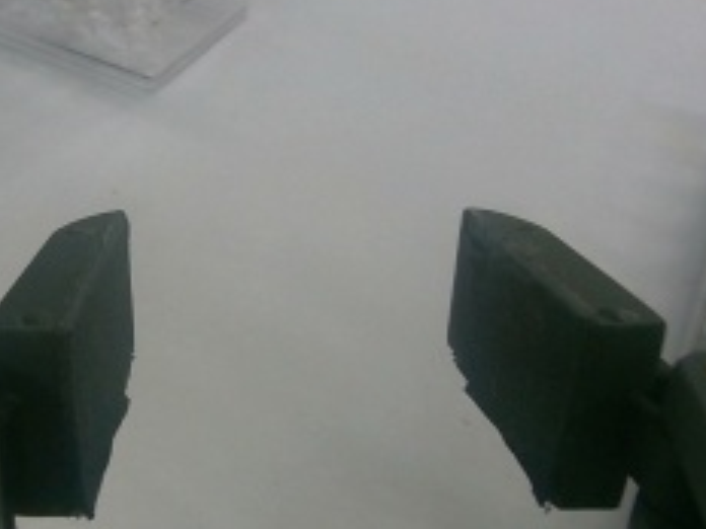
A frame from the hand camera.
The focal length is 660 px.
Say which is more distant from the camera: pixel (576, 232) or pixel (445, 445).
pixel (576, 232)
please estimate depth for pixel (604, 156)
[m] Leave out the unit.
0.294
Estimate the true distance between pixel (604, 156) and pixel (576, 232). [m] Leave out the unit.
0.050
At what distance from the camera does pixel (671, 162) appear (m)? Leave out the unit.
0.294
